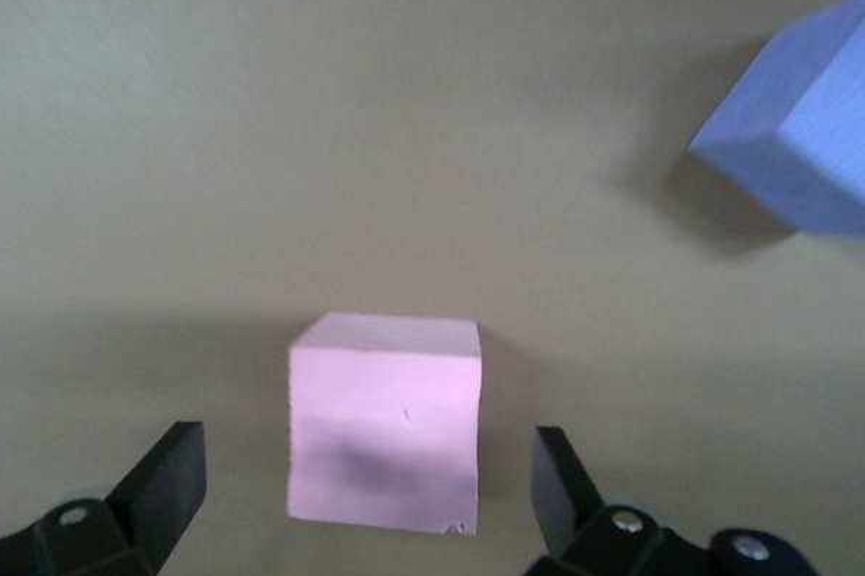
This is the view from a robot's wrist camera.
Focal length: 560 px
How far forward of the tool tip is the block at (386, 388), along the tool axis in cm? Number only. 2.0
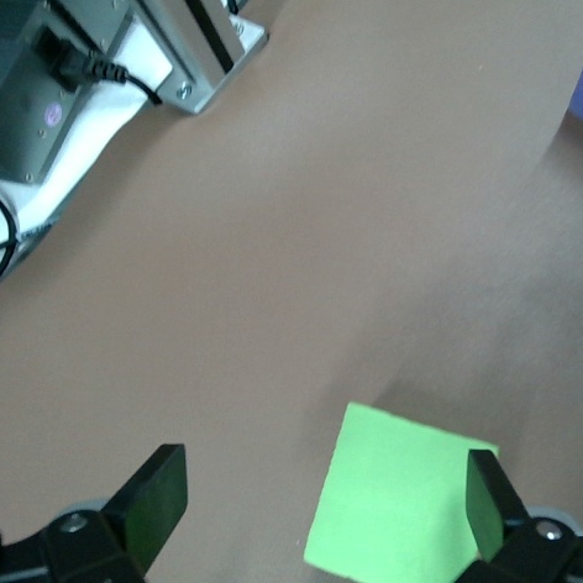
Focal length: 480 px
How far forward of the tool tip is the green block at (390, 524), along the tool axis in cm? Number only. 0.9
